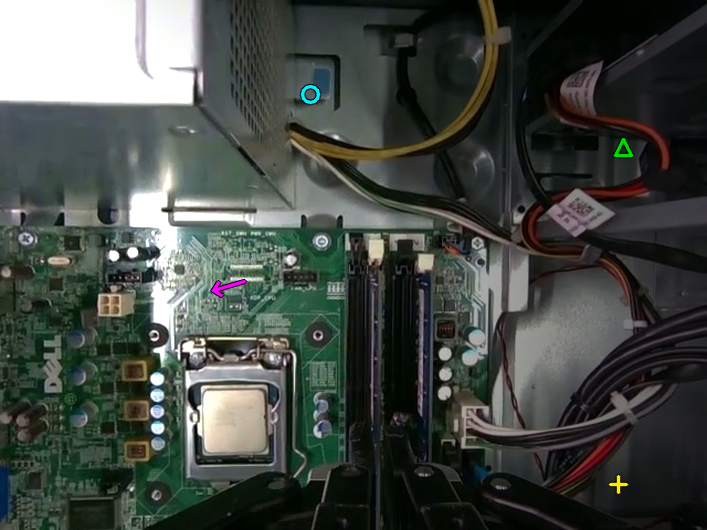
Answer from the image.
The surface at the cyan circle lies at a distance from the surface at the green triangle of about 16 centimetres.
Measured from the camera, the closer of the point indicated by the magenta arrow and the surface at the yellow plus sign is the point indicated by the magenta arrow.
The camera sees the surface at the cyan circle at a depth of 21 centimetres.
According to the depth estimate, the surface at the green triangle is 22 centimetres from the camera.
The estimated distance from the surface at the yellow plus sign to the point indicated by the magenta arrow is 23 centimetres.
